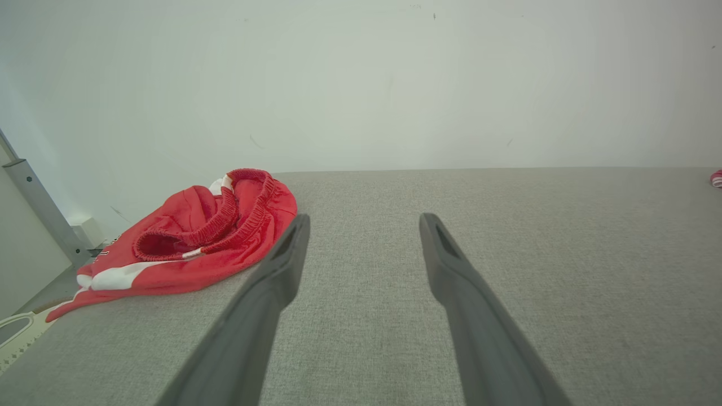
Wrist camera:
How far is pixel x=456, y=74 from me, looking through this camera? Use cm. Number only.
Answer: 55.1
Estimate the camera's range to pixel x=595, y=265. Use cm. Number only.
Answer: 24.9
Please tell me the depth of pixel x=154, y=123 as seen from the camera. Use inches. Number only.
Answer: 24.9
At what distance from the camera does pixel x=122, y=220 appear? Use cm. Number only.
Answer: 77.2
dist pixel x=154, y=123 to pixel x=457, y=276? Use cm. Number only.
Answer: 78.9
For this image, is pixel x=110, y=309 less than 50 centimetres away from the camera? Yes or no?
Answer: yes
